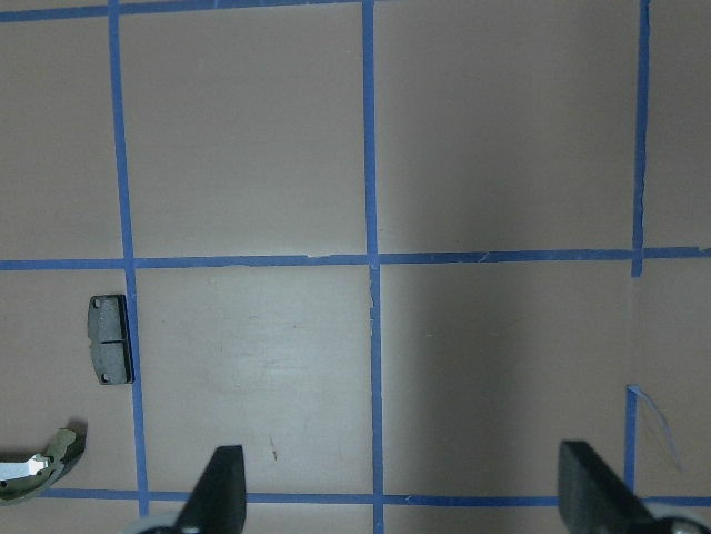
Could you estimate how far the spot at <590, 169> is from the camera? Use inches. Its depth is about 18.4 inches.
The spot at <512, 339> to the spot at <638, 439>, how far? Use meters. Close to 0.153 meters.
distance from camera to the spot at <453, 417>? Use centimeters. The spot at <453, 417> sits about 49.8 centimeters away.
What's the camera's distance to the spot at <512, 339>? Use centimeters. About 48.7 centimeters from the camera.
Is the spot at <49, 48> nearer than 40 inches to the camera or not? yes
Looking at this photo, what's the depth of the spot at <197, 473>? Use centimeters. About 52.1 centimeters from the camera.
